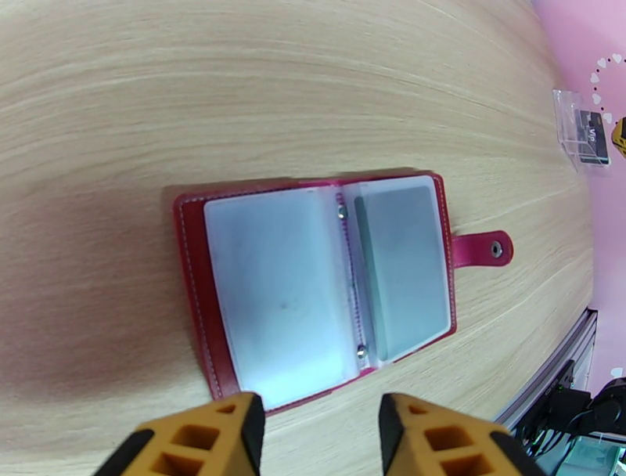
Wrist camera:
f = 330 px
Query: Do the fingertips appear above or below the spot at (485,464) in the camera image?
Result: In the camera image, the fingertips are above the spot at (485,464).
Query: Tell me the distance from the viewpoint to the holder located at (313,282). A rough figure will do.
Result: 15 centimetres from the camera.
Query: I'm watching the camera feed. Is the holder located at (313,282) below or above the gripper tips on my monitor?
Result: In the picture, the holder located at (313,282) is above the gripper tips.
